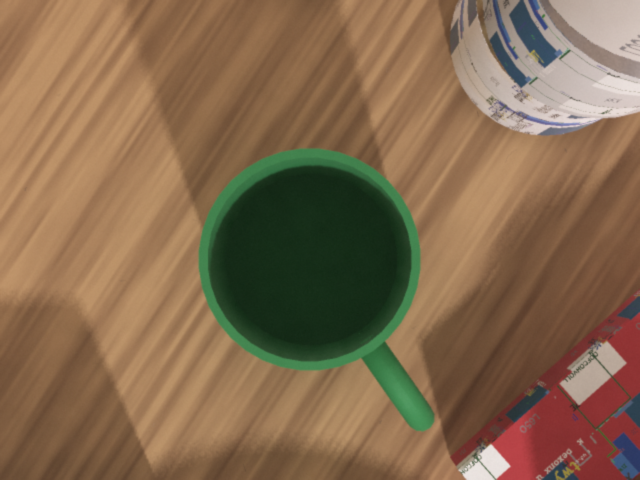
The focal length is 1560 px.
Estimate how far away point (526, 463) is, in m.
0.569
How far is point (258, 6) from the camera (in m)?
0.610
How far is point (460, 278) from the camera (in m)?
0.609
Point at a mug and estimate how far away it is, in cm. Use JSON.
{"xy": [315, 267], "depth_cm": 60.5}
